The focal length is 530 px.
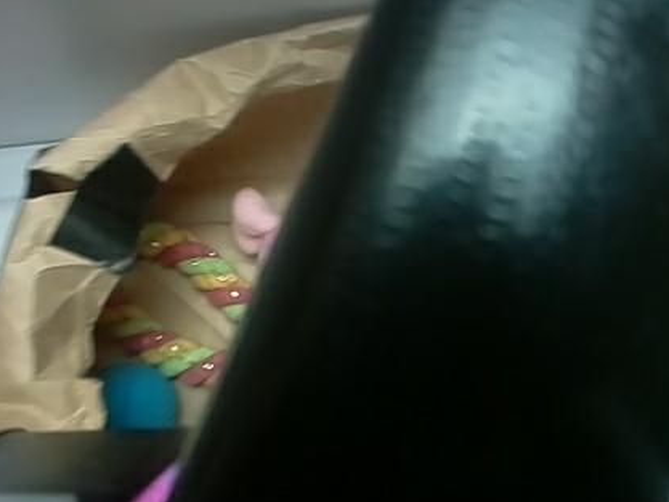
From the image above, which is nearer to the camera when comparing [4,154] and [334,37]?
[334,37]

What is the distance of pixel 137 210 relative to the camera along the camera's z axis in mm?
167

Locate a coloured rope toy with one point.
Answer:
(186,268)

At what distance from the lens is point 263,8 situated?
0.589 feet

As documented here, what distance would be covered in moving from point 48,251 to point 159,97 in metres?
0.06

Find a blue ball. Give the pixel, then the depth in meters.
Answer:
(141, 398), 0.218 meters

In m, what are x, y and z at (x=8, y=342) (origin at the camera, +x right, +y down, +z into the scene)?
(-0.094, 0.026, 0.147)

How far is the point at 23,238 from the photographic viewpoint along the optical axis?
0.15 m

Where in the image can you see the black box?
[485, 316]

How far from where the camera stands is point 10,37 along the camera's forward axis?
7.21 inches

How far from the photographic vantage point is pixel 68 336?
154 millimetres

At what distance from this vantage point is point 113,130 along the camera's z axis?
166mm

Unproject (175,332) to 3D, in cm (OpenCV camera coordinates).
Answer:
(-7.1, 3.6, 23.3)

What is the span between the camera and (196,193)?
23.9 centimetres

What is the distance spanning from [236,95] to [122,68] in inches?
2.46

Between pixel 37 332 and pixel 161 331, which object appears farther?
pixel 161 331

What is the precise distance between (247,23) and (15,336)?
127mm

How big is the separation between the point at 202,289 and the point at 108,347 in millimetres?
48

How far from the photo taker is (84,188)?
0.16m
